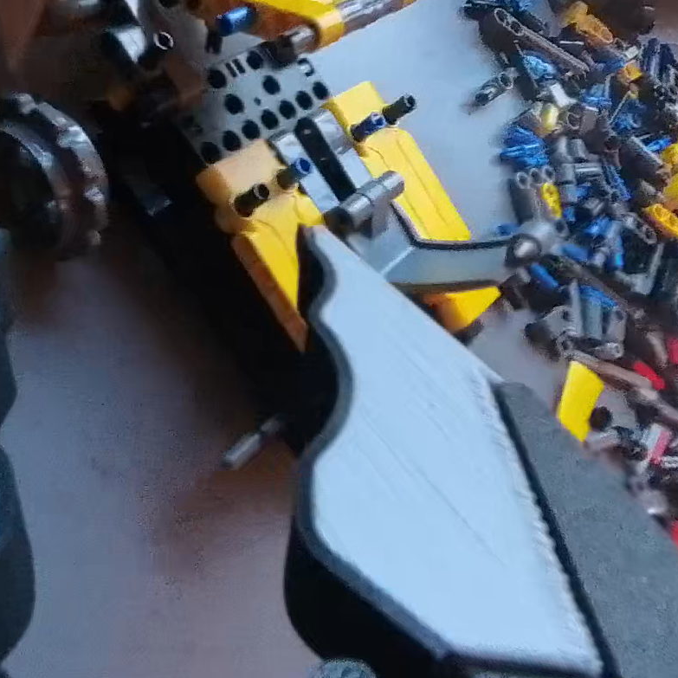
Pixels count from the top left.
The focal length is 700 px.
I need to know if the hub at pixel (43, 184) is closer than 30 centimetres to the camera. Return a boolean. true
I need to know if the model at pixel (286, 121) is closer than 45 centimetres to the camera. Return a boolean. true
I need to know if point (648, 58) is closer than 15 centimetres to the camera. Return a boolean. false
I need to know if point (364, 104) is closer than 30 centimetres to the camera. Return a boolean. true
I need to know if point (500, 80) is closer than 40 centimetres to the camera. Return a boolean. true
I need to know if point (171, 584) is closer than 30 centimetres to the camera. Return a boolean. true
